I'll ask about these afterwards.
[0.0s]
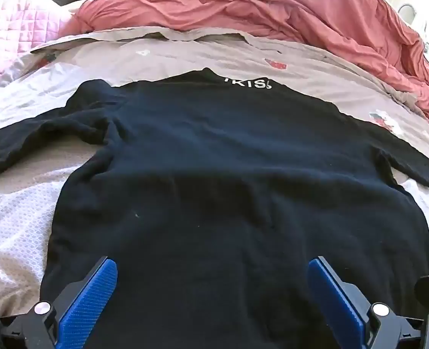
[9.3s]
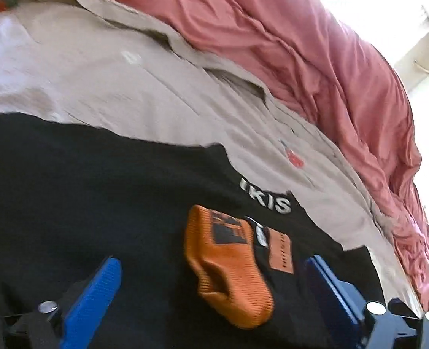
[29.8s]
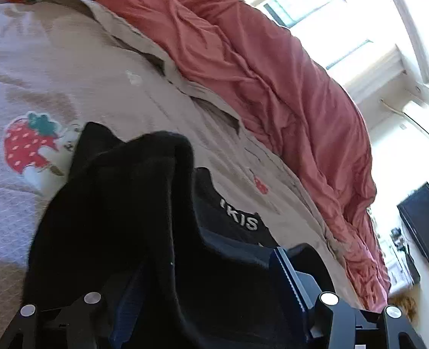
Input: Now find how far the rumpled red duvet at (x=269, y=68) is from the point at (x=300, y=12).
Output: Approx. 126.0 inches.
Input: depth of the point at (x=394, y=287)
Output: Approx. 52.9 inches.
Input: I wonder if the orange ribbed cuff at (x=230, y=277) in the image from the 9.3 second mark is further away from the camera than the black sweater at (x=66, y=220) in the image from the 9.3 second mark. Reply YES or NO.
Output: YES.
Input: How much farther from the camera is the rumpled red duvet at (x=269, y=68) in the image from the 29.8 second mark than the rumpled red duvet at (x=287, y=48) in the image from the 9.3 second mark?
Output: 3.7 inches.
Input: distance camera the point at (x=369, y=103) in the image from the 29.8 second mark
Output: Approx. 106.9 inches.
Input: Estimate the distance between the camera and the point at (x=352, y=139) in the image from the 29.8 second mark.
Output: Approx. 28.5 inches.
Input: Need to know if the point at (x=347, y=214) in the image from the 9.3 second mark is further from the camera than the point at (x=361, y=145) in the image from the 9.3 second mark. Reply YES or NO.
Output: NO.
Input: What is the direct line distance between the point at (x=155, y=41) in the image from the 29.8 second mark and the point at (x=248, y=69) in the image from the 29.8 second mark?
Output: Approx. 9.9 inches.
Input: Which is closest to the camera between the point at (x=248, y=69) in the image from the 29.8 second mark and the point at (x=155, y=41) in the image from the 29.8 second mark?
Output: The point at (x=155, y=41) in the image from the 29.8 second mark.
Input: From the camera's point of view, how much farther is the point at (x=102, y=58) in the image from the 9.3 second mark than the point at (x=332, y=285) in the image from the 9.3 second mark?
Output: Approx. 6.9 inches.
